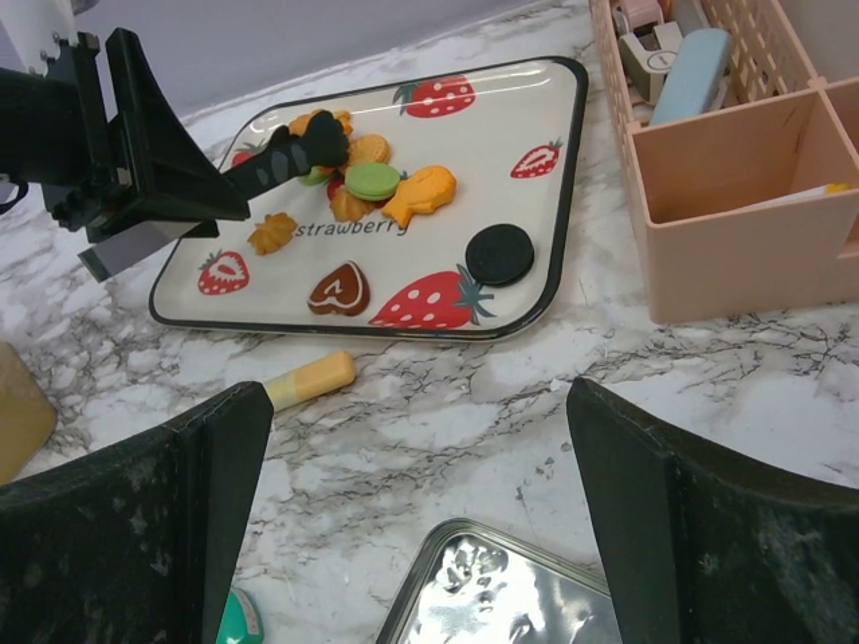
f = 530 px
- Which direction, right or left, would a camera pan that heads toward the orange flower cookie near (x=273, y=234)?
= left
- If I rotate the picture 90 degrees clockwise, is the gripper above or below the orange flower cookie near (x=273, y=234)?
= below
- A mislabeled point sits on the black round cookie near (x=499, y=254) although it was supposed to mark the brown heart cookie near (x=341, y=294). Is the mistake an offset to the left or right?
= right
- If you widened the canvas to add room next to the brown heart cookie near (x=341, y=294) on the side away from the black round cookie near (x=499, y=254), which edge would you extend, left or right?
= left
